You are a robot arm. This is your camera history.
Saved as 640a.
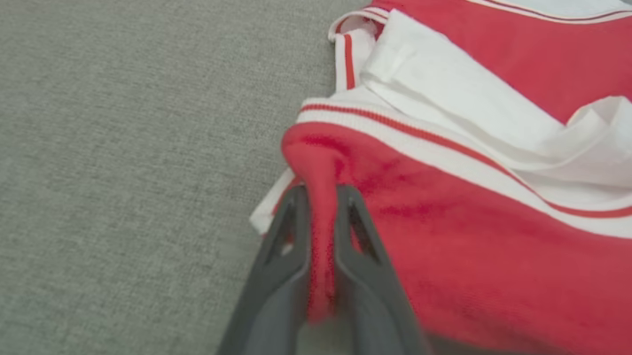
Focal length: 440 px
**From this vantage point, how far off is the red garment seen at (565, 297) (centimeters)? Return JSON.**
{"value_cm": 11.4}

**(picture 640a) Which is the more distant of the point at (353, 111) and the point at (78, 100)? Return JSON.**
{"value": "point at (78, 100)"}

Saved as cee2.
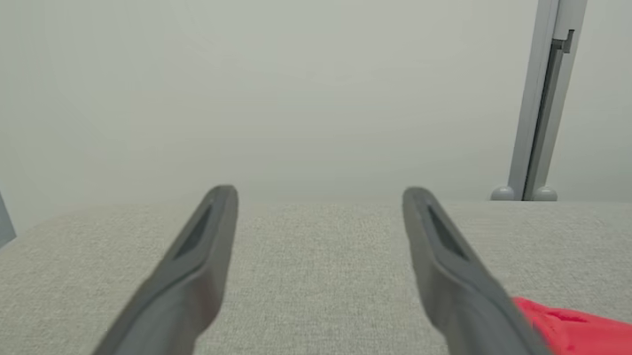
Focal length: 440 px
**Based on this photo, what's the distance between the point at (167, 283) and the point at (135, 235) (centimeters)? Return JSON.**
{"value_cm": 39.6}

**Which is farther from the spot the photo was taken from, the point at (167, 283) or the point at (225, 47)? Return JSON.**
{"value": "point at (225, 47)"}

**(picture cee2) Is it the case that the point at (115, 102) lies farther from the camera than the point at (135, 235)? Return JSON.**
{"value": true}

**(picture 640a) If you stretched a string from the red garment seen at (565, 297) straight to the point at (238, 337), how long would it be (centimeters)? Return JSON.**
{"value_cm": 9.2}

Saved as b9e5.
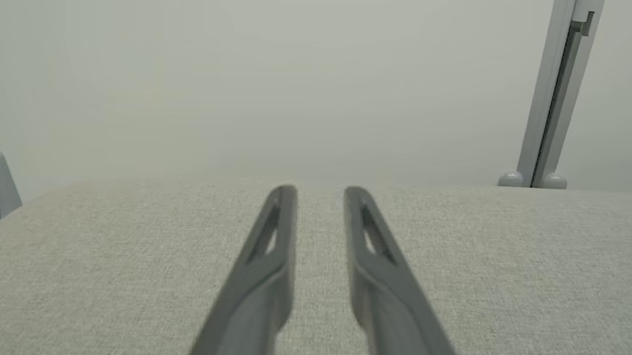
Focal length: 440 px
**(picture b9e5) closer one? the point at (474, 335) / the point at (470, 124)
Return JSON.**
{"value": "point at (474, 335)"}

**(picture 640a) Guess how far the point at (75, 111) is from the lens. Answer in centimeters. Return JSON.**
{"value_cm": 17.6}

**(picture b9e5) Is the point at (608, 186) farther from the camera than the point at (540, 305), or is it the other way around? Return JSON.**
{"value": "point at (608, 186)"}

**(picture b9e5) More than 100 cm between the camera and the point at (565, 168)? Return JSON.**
{"value": false}

